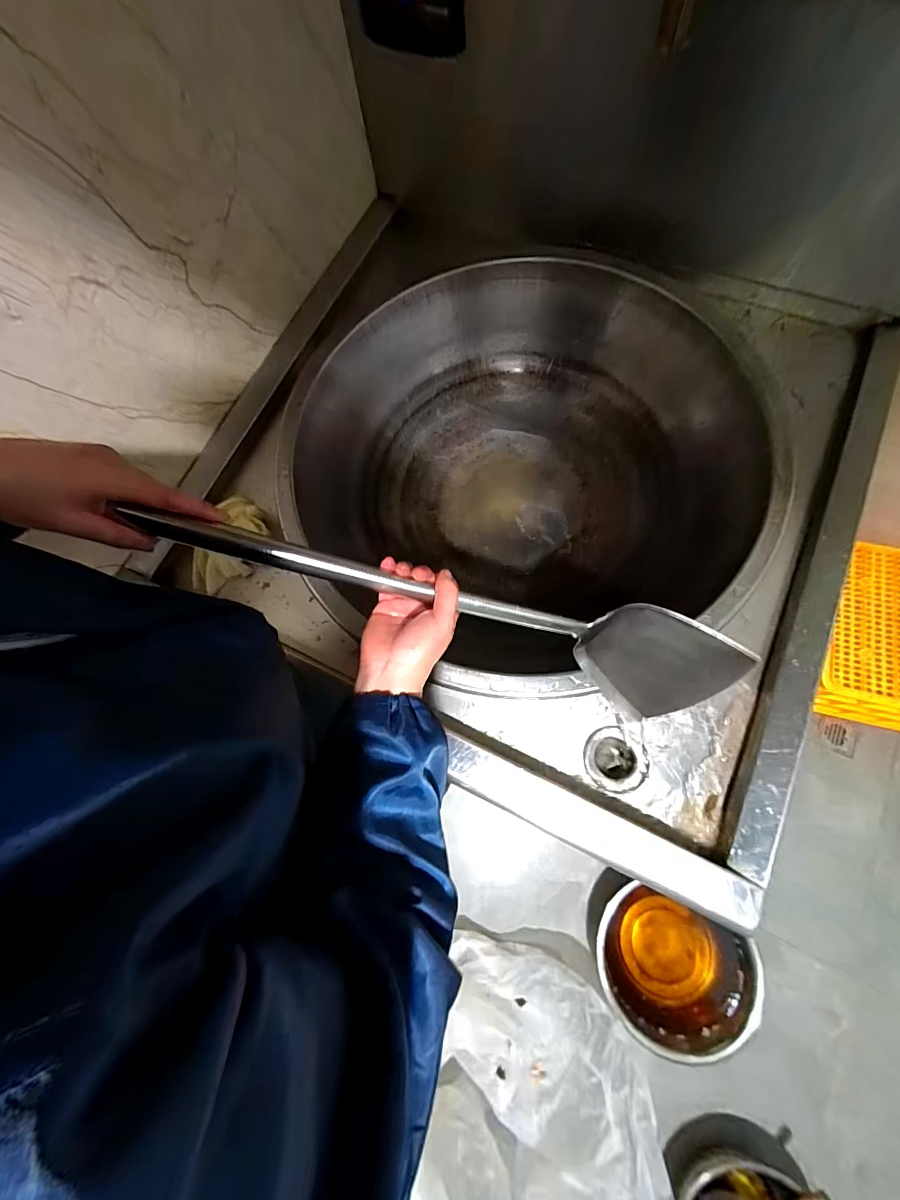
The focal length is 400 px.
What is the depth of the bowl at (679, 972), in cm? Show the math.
Opposite edges: (596, 939), (760, 1022)
Actual size ≈ 45.1 cm
Size in pixels = √((760 − 596)² + (1022 − 939)²) = 184 px
Depth = focal length × actual size ÷ size in pixels = 400 × 45.1 ÷ 184 = 98.0 cm
